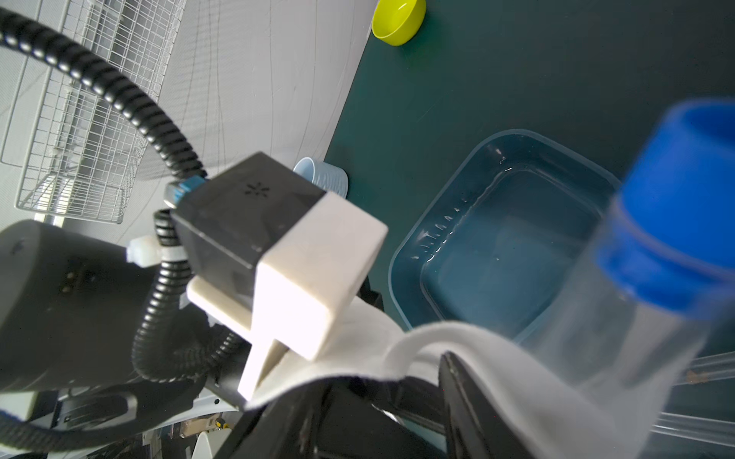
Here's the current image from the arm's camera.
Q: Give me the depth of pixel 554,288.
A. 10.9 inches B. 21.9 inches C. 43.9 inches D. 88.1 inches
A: A
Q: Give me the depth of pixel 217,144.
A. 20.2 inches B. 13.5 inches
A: A
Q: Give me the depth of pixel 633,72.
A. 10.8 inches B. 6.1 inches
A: A
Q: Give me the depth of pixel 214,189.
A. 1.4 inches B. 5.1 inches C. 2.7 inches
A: C
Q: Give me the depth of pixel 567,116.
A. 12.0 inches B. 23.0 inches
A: A
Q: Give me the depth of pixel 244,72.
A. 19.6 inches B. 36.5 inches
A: A
